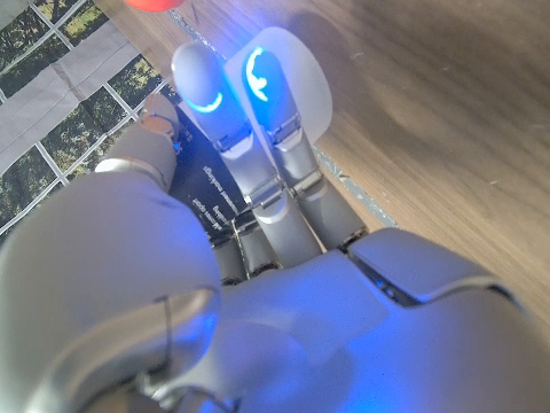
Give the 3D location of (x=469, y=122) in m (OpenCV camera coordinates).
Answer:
(0.078, -0.031, 0.109)

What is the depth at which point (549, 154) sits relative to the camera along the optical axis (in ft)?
0.314

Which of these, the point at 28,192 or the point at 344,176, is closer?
the point at 344,176

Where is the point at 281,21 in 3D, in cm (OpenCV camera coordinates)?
(0.3, -10.1, 15.5)

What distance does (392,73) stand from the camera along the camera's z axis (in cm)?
12.1

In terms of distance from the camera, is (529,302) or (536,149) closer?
(536,149)

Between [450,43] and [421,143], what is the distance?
47 mm

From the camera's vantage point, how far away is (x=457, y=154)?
4.85 inches

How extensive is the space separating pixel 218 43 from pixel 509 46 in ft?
0.725

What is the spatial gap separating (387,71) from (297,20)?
0.192 ft

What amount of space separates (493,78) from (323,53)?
0.080 metres

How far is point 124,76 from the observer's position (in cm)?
59.7

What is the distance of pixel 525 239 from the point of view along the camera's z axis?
0.410ft

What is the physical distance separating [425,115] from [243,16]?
0.452 feet

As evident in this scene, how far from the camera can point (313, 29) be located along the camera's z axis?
14.0 centimetres

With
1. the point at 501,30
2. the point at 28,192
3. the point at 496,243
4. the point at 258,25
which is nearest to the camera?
the point at 501,30

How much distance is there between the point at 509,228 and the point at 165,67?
541 millimetres

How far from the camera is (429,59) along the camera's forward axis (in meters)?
0.105

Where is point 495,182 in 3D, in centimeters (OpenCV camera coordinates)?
(9.5, -0.9, 11.8)

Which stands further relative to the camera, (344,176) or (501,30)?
(344,176)

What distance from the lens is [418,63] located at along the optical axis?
109 mm

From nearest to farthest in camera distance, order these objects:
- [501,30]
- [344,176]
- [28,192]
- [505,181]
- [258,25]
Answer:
[501,30] → [505,181] → [258,25] → [344,176] → [28,192]

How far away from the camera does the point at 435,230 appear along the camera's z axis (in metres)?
0.170
